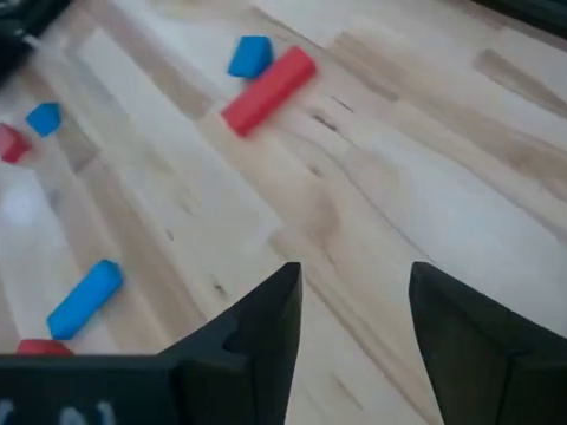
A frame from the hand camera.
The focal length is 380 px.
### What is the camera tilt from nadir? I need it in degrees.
34

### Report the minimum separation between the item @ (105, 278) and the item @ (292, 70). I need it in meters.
0.157

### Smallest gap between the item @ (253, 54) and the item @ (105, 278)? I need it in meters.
0.197

